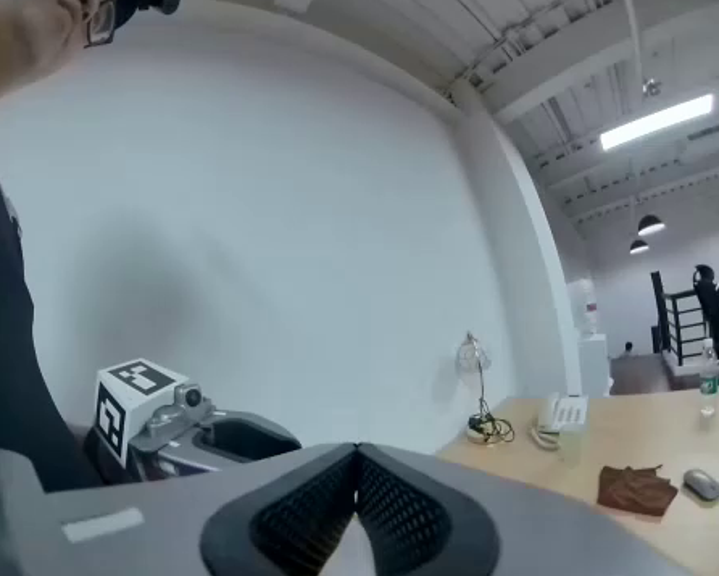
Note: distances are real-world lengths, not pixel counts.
Input: how far is it pixel (218, 258) to pixel (398, 116)
Output: The distance from pixel (218, 258) to pixel (398, 116) is 123 cm.
Input: Where along the depth axis is pixel (482, 134), counting from the camera?
Output: The picture puts pixel (482, 134) at a depth of 149 cm.
Input: How far is pixel (526, 480) from me, looking through this camera?
Output: The camera sees pixel (526, 480) at a depth of 44 cm.
Input: How far off is pixel (440, 147) from whoever took this picture?
Output: From the lens, pixel (440, 147) is about 140 cm away.
Input: Pixel (398, 116) closer than pixel (453, 163)?
Output: Yes
Input: Compared with pixel (218, 258), is pixel (545, 431) closer to the camera?
Output: No
